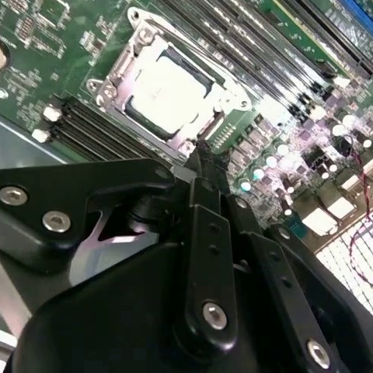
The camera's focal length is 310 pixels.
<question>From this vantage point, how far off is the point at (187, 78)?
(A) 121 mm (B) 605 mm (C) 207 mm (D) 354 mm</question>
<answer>(C)</answer>
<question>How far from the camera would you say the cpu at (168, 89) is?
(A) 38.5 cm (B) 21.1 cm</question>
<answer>(B)</answer>
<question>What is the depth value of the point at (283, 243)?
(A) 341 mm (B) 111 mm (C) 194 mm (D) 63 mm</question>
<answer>(B)</answer>
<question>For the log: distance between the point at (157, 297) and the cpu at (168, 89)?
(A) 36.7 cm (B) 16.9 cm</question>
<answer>(B)</answer>
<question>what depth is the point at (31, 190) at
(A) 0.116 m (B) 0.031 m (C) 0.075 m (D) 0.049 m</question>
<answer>(C)</answer>
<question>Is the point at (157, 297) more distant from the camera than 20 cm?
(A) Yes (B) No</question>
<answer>(B)</answer>
